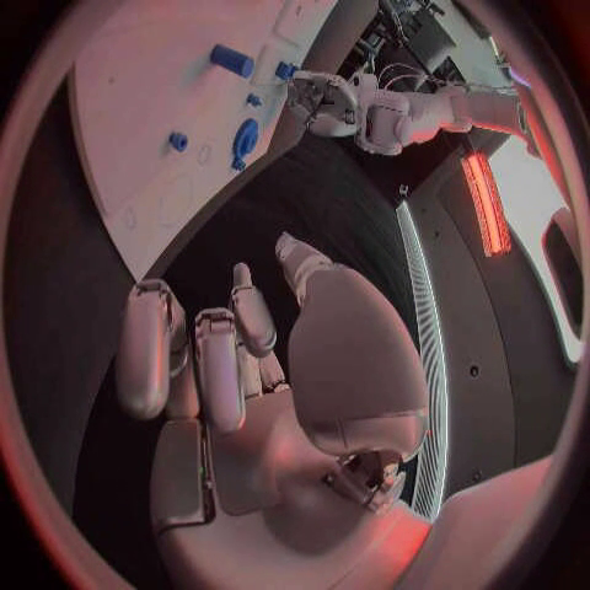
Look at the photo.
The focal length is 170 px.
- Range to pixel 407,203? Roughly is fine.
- Approximately 200 cm
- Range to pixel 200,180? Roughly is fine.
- Approximately 20 cm
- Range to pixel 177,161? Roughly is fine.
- Approximately 13 cm
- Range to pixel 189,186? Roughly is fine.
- Approximately 18 cm
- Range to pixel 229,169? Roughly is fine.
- Approximately 26 cm
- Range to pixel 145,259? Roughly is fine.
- Approximately 17 cm
